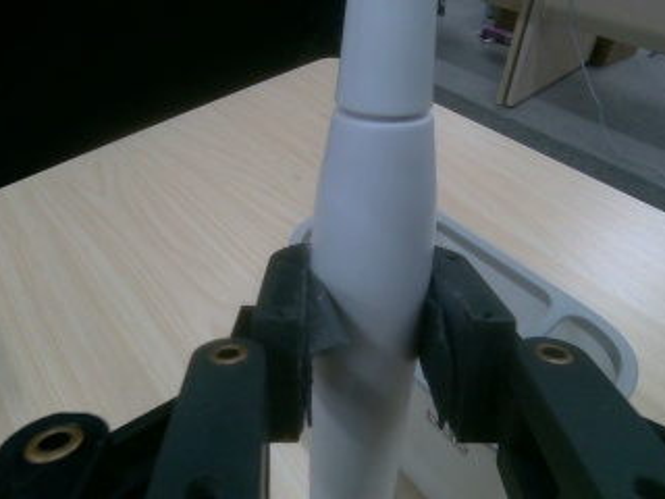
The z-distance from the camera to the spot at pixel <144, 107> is 67.8 cm.
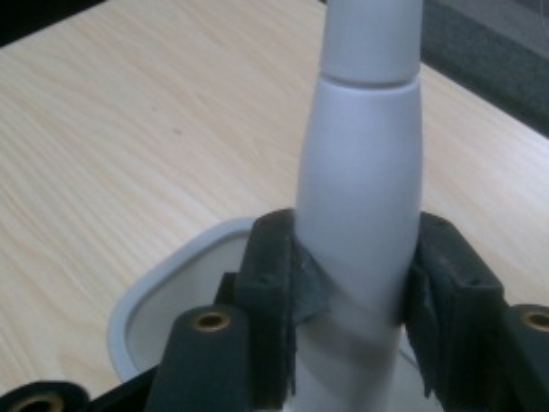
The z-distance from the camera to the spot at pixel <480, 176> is 32.2 cm.
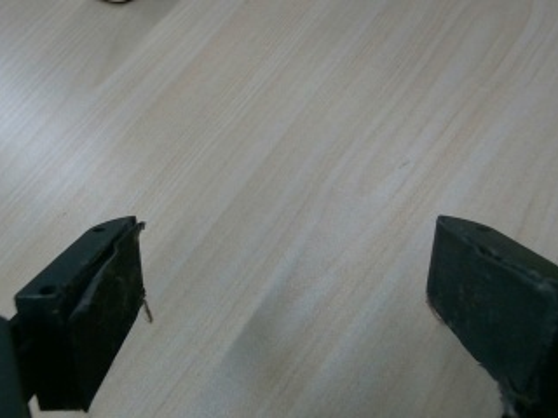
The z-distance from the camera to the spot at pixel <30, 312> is 6.2 cm.
